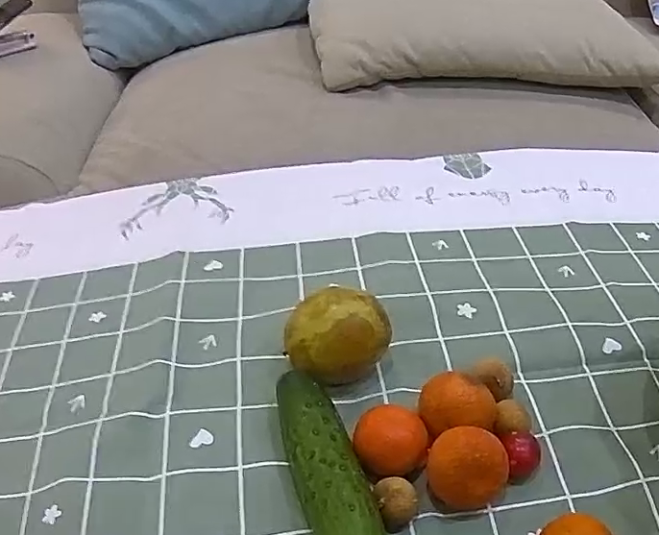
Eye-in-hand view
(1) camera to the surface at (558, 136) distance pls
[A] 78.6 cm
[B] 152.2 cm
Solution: [A] 78.6 cm
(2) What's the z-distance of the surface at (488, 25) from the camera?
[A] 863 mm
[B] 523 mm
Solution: [A] 863 mm
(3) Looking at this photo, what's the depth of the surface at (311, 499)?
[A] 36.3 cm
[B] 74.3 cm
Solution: [A] 36.3 cm
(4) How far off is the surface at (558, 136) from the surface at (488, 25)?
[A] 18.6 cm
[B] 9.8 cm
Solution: [A] 18.6 cm
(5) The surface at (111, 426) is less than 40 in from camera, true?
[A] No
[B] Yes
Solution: [B] Yes
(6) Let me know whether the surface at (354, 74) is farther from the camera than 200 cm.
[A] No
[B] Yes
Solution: [A] No
